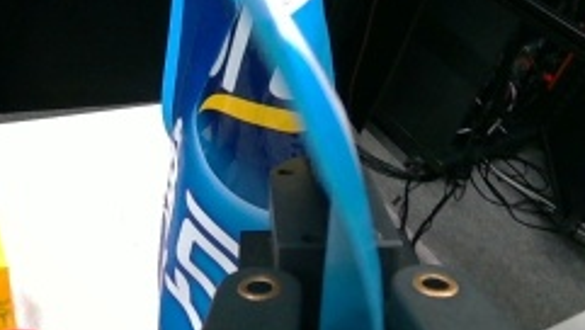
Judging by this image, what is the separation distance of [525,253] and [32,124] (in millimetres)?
1515

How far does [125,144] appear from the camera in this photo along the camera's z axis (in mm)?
569

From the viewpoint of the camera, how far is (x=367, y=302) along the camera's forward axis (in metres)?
0.07

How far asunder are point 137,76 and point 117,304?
44.94 inches

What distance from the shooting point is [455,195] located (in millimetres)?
1771

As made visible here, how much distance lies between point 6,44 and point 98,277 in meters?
1.01

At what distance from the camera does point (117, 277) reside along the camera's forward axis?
17.48 inches

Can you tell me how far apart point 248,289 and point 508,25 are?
5.039 ft

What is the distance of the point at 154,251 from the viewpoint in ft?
1.56

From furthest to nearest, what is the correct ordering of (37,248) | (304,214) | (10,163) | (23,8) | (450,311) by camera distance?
(23,8) > (10,163) > (37,248) > (304,214) > (450,311)

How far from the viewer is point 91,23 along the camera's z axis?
129.0 cm

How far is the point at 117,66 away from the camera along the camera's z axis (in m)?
1.41

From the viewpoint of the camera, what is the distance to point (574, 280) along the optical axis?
162.0cm

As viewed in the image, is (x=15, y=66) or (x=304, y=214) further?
(x=15, y=66)

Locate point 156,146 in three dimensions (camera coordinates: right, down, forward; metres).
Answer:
(-0.151, -0.020, 0.579)

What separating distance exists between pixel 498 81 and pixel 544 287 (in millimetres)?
628

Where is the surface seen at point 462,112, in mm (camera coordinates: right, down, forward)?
(512, -158, 1619)

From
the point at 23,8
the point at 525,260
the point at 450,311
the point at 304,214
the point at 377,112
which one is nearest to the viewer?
the point at 450,311

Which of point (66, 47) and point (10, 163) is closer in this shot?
point (10, 163)

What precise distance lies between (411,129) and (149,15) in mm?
911

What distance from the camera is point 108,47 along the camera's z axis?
1.36 m

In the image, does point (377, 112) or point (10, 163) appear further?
point (377, 112)

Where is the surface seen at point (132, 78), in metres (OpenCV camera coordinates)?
(-0.450, -0.242, 1.462)
